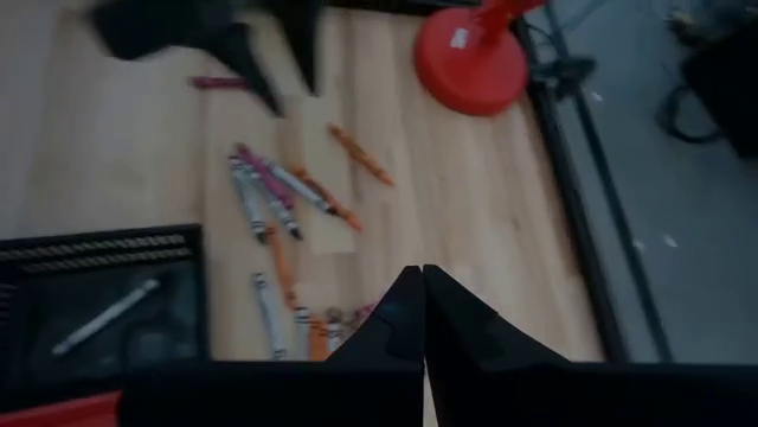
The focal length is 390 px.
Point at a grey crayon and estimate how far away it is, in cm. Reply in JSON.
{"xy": [243, 184], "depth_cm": 35.9}
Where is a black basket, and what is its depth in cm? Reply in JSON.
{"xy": [69, 274], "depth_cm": 30.2}
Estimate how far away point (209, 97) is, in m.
0.385
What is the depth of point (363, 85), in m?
0.440
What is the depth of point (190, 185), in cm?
35.2
